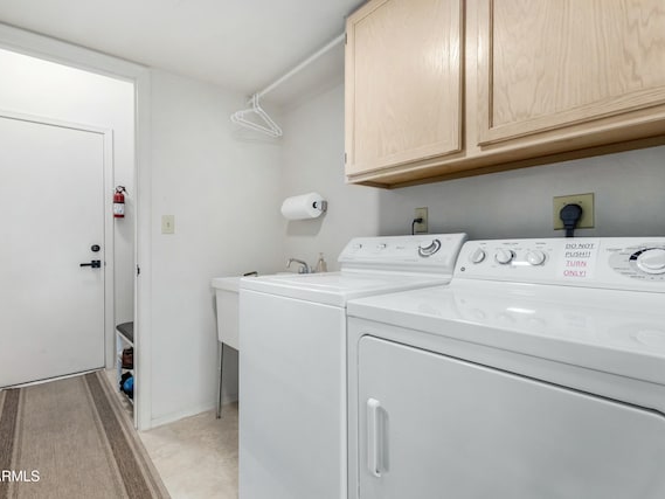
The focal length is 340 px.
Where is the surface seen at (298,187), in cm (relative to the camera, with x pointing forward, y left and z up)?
(248, 25, 46)

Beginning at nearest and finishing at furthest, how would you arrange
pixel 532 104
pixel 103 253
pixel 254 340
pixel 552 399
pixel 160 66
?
pixel 552 399 < pixel 532 104 < pixel 254 340 < pixel 160 66 < pixel 103 253

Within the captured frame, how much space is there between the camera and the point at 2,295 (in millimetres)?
2501

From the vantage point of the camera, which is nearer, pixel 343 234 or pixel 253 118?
pixel 343 234

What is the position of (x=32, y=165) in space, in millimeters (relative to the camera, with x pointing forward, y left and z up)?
(2598, 2338, 655)

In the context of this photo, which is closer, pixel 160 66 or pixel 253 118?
pixel 160 66

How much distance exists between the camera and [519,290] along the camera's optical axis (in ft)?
3.48

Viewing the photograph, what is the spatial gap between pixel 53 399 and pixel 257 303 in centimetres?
218

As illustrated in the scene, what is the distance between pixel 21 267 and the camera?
8.44 feet

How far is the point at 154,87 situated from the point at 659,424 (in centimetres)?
253

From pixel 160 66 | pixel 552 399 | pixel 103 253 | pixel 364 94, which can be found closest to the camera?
pixel 552 399

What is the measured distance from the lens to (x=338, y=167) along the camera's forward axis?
84.4 inches

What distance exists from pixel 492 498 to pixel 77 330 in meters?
3.27

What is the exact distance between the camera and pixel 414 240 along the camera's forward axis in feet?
4.88

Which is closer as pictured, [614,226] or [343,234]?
[614,226]

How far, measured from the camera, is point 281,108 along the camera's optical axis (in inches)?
102

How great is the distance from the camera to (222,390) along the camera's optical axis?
2343 mm

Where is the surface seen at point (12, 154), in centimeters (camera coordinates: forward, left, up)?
(252, 242, 72)

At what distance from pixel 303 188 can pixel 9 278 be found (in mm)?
2329

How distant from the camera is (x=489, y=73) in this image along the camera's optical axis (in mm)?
1086

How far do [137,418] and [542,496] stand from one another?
2175 millimetres

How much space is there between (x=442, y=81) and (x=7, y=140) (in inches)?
123

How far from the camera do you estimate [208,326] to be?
228 centimetres
